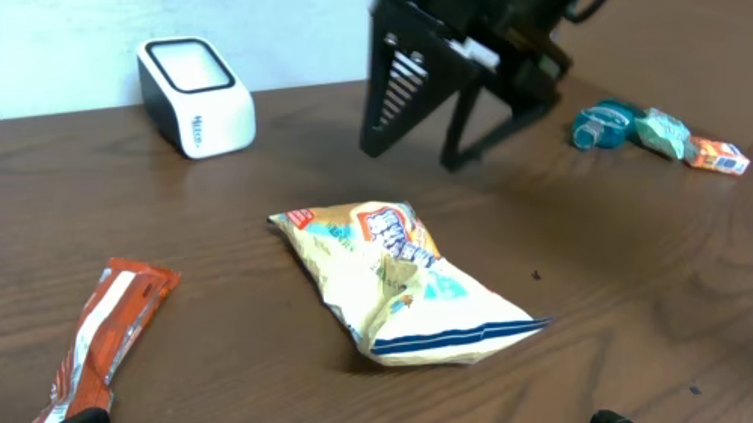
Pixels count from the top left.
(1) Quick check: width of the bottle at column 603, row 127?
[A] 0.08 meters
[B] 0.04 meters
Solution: A
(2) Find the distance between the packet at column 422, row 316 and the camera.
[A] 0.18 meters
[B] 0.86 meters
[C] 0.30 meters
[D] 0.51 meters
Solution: C
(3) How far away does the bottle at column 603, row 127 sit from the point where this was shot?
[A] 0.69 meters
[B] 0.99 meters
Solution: A
